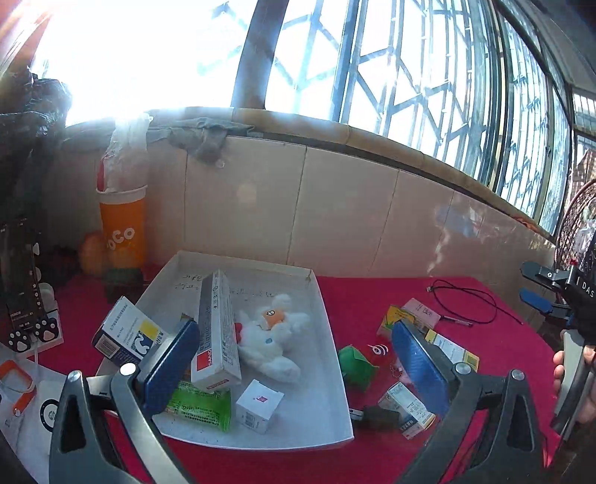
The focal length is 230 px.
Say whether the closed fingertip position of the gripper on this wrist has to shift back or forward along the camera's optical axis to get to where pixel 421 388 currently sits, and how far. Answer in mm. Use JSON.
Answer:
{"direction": "back", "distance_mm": 60}

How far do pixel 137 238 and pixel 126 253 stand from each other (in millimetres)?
30

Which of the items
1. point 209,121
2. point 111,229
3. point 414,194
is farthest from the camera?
point 414,194

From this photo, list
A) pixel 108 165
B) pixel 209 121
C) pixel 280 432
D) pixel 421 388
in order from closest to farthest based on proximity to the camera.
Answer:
1. pixel 421 388
2. pixel 280 432
3. pixel 108 165
4. pixel 209 121

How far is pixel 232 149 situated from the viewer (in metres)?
0.335

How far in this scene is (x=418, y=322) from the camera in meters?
0.351

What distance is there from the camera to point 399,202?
1.455 feet

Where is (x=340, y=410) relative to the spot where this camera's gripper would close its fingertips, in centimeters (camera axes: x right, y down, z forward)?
(4.6, 12.6, 5.8)

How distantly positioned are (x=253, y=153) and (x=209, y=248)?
0.187m

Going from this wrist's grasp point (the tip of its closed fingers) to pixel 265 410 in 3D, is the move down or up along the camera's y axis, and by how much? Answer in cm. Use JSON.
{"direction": "down", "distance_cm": 10.0}

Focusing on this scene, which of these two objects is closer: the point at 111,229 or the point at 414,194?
the point at 111,229

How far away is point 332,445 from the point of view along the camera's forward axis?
147mm

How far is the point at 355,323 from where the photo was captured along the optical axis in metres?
0.360

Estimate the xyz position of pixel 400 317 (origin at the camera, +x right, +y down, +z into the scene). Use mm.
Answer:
(174, 109, 341)

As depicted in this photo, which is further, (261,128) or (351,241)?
(351,241)

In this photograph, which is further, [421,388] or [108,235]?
[108,235]

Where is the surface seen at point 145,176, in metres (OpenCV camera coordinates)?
(-0.218, -0.110, 0.268)

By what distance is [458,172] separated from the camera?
1.621 ft

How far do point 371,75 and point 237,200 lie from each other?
571mm

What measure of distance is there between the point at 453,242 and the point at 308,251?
429 mm

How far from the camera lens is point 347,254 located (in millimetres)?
470

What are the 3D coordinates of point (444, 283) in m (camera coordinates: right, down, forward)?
(0.415, 0.088, 0.536)

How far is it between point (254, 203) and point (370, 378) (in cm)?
32.1

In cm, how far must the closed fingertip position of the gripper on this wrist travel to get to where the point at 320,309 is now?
20.8

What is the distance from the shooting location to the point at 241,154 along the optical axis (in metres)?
0.343

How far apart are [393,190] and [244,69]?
41.3 centimetres

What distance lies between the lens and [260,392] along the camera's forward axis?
0.575ft
